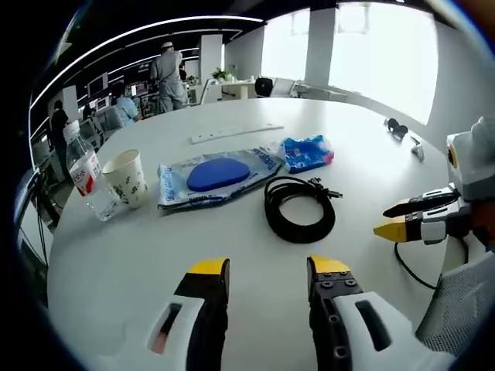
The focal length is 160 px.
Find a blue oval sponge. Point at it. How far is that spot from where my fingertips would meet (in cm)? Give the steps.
Where the fingertips would meet: at (259, 253), depth ≈ 12.4 cm
Blue oval sponge: at (217, 177), depth ≈ 26.3 cm
Forward = object depth − fingertip depth = 26.3 − 12.4 = 13.9 cm
Right of the fingertips ≈ -7.2 cm
Down from the fingertips ≈ -7.2 cm
Total distance = √(forward² + right² + down²) = √(13.9² + (-7.2)² + (-7.2)²) = 17.2 cm
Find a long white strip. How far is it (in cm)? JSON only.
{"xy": [236, 131], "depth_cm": 46.1}
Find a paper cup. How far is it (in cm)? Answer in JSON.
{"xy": [128, 178], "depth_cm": 18.1}
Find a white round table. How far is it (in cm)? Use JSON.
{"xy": [232, 255], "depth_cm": 17.6}
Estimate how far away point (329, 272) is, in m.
0.083
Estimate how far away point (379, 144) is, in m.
0.498
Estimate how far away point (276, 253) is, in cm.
18.1
